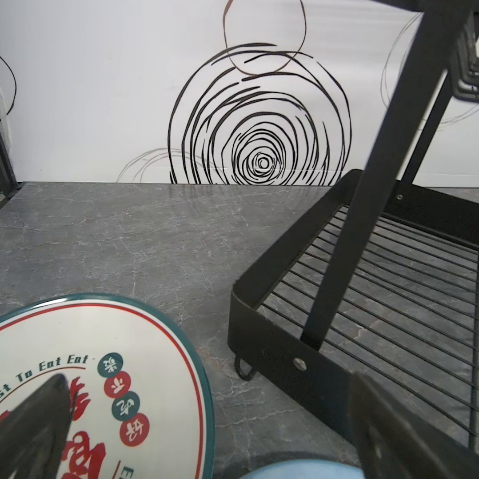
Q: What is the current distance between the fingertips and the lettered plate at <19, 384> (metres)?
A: Roughly 0.189 m
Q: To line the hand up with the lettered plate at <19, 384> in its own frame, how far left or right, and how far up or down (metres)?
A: 0.134 m left, 0.107 m down
